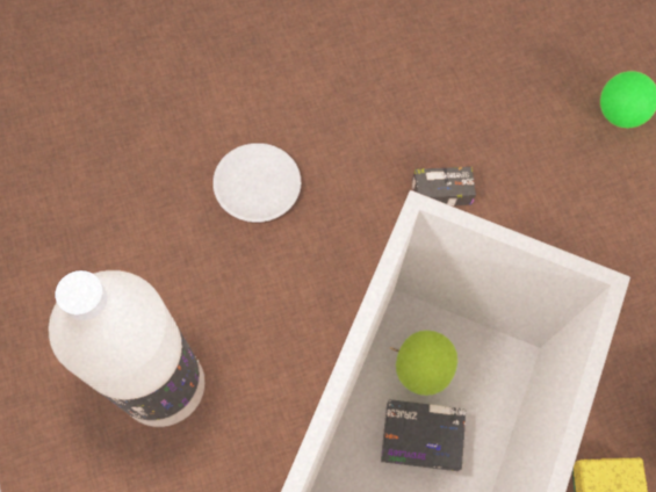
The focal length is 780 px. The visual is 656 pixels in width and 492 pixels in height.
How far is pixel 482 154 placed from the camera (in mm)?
934

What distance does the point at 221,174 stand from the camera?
0.900 m

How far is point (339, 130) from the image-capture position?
94.2cm

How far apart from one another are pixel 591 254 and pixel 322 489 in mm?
406

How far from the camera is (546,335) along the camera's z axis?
804 mm

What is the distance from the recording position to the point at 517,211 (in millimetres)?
908

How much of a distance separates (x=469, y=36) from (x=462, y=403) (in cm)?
47.1

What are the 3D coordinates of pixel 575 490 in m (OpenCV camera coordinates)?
(0.256, 0.253, 0.786)

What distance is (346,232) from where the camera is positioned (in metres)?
0.894

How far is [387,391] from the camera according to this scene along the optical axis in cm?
82.4

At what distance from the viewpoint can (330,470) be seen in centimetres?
79.2

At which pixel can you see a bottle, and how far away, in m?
[125, 346], 0.579 m

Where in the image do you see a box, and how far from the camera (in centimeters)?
(424, 435), 78.1 centimeters

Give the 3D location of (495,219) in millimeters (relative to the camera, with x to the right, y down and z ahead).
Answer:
(195, -31, 903)
